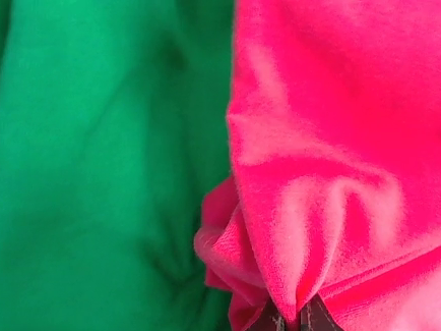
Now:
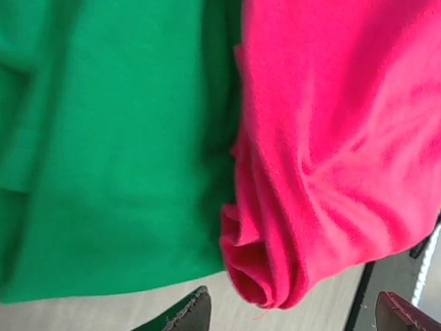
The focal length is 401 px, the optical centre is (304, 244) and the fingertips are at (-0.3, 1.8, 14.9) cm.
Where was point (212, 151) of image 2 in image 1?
[180, 283]
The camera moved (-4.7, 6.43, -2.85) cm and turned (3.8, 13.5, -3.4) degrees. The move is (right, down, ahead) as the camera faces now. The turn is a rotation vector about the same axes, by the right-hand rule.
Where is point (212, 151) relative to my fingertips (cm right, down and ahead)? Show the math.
Same point in image 1: (180, 283)
Lens distortion: small
Corrected for the turn = (180, 283) rotated by (-3.8, -13.5, 3.4) degrees = (61, 305)
Disparity in y = 305 − 151 = 154 px
Pixels from centre = 305 − 244 = 61 px
Depth = (focal length × move down − pixels from centre × move ahead) / disparity = (401 × 6.43 − 61 × (-2.85)) / 154 = (2578.43 − (-173.85)) / 154 = 2752.28 / 154 = 17.9 cm
Right of the camera = (x − centre x) × depth / focal length = (212 − 304) × 17.9 / 401 = -4.1 cm
Down from the camera = (y − centre y) × depth / focal length = (151 − 244) × 17.9 / 401 = -4.2 cm
Offset = (right, down, depth) − fingertips = (-4.1, -4.2, 17.9) − (-0.3, 1.8, 14.9) = (-3.8, -6.0, 3.0) cm
Between the fingers? no
